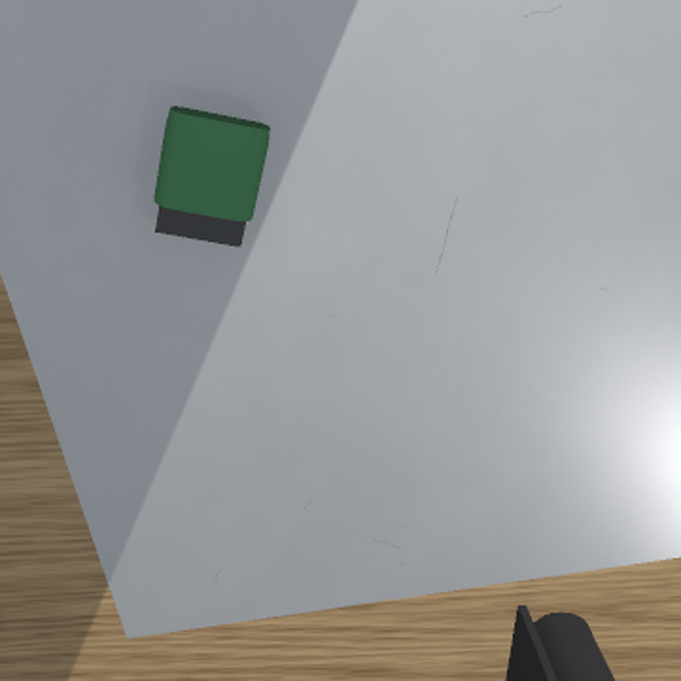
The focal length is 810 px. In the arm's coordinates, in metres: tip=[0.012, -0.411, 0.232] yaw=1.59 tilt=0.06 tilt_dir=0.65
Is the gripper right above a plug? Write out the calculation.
Plug: at (209, 174)
Where the gripper would land: (226, 210)
Offset right in the image ≈ -0.006 m
Offset up in the image ≈ 0.013 m
Image right, in the arm's axes = (cos(yaw), sin(yaw)) = (cos(1.59), sin(1.59)) = (-0.019, 1.000)
Image up, in the arm's axes = (-sin(yaw), cos(yaw)) = (-1.000, -0.019)
Move = offset right · image right + offset up · image up = -0.006 · (-0.019, 1.000) + 0.013 · (-1.000, -0.019) = (-0.013, -0.006) m
Goal = tip + move = (0.012, -0.411) + (-0.013, -0.006) = (-0.001, -0.417) m
Distance to move = √((-0.013)² + (-0.006)²) = 0.014 m
Lined up (within 0.02 m)? 0.014 < 0.02, so yes
